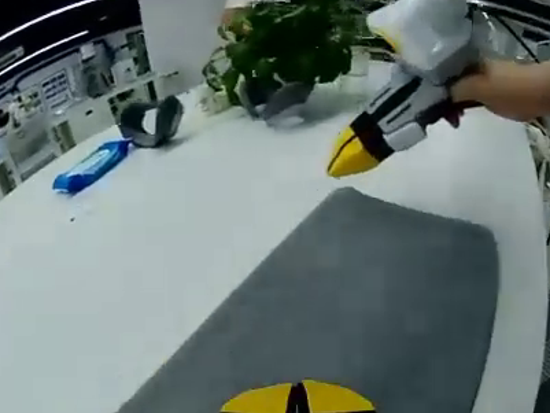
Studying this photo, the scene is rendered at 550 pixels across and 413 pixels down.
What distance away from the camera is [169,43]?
2.978 meters

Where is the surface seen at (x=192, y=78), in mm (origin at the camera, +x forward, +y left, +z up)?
(3048, 970, 1493)

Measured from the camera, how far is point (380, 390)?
0.144 metres

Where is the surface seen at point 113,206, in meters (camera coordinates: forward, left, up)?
(0.394, 0.247, 0.008)

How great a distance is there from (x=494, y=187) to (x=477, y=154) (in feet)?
0.369

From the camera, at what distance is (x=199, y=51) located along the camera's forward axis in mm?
2880

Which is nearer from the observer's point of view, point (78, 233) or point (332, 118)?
point (78, 233)

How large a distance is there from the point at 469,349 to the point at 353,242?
142 mm

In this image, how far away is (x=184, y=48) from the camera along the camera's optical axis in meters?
2.920

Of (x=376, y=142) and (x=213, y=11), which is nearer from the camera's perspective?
(x=376, y=142)

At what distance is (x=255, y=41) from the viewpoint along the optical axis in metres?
0.555

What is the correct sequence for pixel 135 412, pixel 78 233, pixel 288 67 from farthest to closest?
pixel 288 67, pixel 78 233, pixel 135 412

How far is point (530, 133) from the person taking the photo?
0.641m

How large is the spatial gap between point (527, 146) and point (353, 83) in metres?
0.460

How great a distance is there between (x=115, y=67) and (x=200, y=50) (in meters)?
1.093

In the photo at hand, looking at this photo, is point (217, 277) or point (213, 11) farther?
point (213, 11)

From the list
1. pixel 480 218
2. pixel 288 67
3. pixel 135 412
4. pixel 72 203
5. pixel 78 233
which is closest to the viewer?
pixel 135 412

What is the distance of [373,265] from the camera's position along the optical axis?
0.234 m

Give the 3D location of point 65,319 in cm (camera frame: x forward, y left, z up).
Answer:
(22.2, 21.9, -10.2)

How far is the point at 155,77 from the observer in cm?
278.0

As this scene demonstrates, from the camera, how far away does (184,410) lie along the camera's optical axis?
0.147m

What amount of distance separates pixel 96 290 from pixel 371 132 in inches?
12.11

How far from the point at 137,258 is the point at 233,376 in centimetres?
17.7
